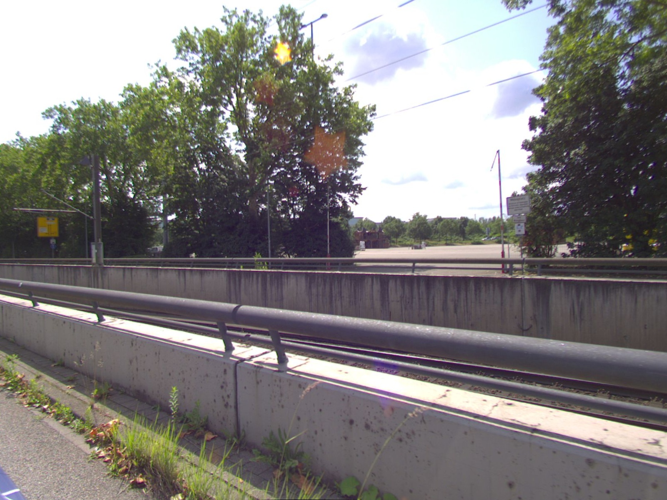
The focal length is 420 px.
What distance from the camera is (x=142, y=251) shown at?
45009mm

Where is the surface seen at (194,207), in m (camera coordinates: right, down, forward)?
(-12.51, -3.70, 36.45)

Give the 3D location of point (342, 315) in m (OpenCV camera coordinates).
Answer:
(0.24, 1.83, 12.11)

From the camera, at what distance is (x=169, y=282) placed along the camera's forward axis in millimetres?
17772

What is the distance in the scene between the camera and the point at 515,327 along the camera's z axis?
931 centimetres

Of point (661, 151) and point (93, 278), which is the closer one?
point (661, 151)

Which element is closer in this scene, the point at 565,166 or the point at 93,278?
the point at 565,166

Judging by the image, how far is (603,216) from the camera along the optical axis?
58.2 ft

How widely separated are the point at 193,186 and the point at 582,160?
27900 mm

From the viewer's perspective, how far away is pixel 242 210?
3039 centimetres

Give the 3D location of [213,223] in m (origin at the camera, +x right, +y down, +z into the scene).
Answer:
(-9.69, -2.11, 32.85)

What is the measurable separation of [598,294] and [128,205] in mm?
45104

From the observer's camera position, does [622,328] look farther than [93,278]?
No

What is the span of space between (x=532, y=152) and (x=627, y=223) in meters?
5.12

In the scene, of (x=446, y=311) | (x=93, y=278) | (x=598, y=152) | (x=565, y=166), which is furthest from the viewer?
(x=93, y=278)

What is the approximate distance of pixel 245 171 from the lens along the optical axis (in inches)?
1314

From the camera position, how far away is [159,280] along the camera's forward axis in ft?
60.0

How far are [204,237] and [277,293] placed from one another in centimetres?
2299

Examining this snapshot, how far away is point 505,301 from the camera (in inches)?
370

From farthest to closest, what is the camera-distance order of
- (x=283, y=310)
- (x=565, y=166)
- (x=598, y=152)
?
1. (x=565, y=166)
2. (x=598, y=152)
3. (x=283, y=310)

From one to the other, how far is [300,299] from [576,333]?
7.38 meters

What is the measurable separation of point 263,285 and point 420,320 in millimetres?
5757

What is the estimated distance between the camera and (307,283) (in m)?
12.9
